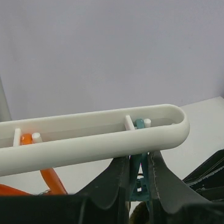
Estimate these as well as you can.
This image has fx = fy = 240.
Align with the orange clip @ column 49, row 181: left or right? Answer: The orange clip @ column 49, row 181? left.
